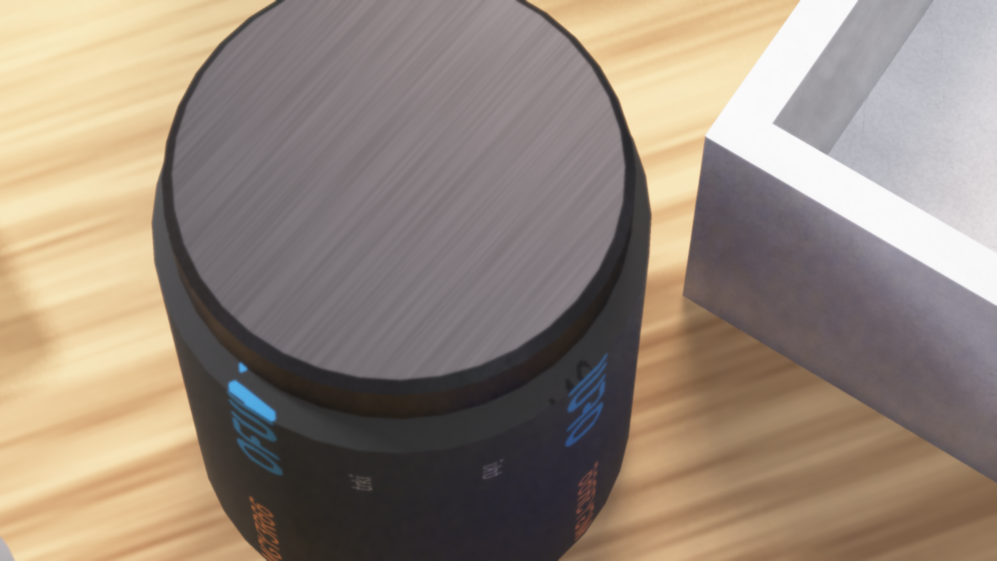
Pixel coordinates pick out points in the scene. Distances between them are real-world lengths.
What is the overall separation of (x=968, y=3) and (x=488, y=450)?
19.3 cm

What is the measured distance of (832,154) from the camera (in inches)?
25.63

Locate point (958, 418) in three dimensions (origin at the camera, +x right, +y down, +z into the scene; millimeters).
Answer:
(92, 27, 609)

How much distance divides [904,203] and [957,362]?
39mm

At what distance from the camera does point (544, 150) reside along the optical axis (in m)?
0.525

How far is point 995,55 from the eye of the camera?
2.167ft

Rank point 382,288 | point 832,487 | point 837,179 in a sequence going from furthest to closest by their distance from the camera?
point 832,487 > point 837,179 > point 382,288

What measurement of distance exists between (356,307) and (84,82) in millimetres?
169

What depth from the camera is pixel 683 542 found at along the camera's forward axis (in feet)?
2.030

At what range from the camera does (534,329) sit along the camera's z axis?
51.2 cm

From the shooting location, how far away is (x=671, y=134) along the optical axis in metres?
0.656

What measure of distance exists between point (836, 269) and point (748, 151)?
0.032m

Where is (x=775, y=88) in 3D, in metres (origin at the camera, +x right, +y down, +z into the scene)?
(0.052, -0.036, 0.576)

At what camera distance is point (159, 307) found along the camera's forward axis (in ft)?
2.098

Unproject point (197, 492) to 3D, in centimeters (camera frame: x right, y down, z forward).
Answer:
(-6.1, 4.3, 62.3)

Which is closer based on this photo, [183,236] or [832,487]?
[183,236]

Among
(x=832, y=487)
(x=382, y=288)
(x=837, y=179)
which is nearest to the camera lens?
(x=382, y=288)

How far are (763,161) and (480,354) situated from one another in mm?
87

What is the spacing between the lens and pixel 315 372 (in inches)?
20.05

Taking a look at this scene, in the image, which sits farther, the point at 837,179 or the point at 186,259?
the point at 837,179

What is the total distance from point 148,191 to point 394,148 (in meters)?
0.137

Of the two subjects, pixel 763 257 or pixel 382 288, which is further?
pixel 763 257

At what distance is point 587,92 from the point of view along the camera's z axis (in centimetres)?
53.0
